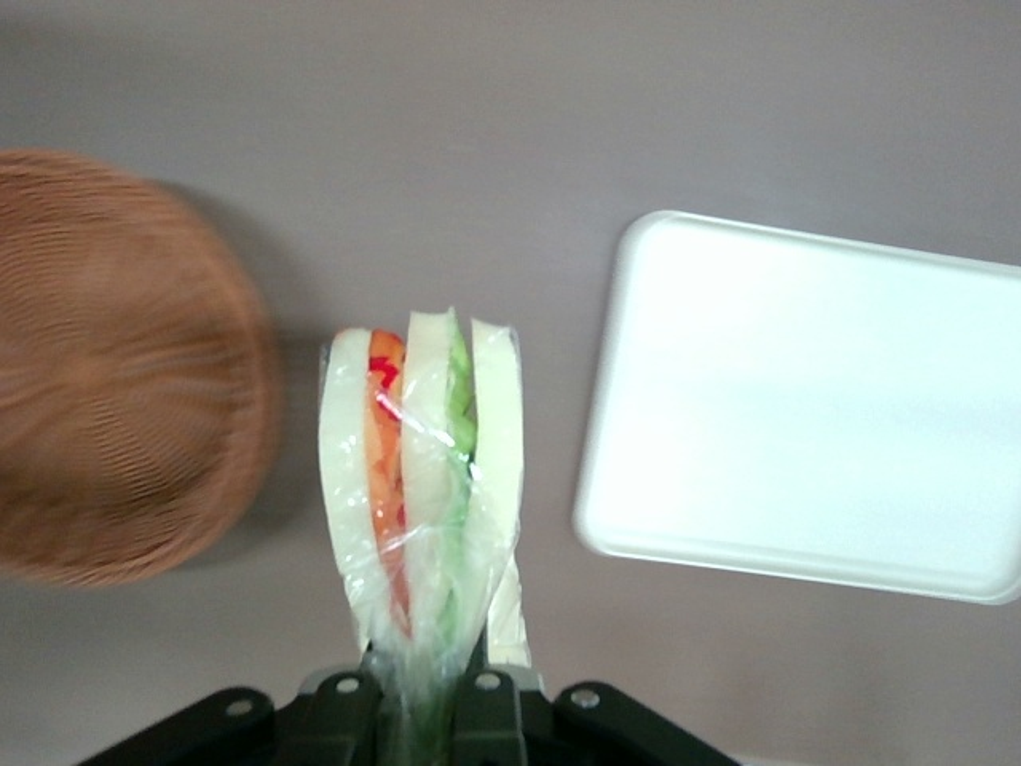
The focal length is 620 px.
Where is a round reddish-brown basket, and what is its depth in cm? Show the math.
Position in the image: (139, 374)
Edges: (140, 181), (140, 578)
Size in the image = 578 − 181 = 397 px
Real size ≈ 26.7 cm
Distance = focal length × real size / size in the image = 620 × 26.7 / 397 = 41.7 cm
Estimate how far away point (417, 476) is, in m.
0.153
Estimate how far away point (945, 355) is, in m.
0.474
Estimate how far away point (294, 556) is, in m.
0.487
